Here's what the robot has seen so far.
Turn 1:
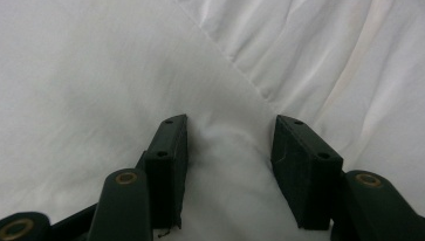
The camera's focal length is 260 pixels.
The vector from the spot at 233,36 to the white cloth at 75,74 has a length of 99 mm.
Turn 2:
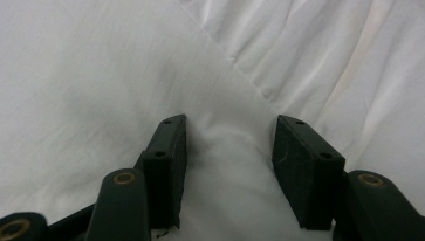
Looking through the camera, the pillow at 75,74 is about 155 mm away.
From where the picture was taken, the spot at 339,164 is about 71 mm away.
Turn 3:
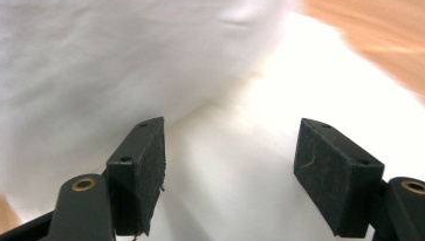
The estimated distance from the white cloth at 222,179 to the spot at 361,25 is 234 mm.
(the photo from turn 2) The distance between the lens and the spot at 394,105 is 138 mm.
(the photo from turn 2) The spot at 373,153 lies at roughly 131 mm from the camera.
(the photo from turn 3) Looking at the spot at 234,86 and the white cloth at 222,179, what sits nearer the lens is the white cloth at 222,179.
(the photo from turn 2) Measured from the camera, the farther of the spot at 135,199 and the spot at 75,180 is the spot at 75,180.
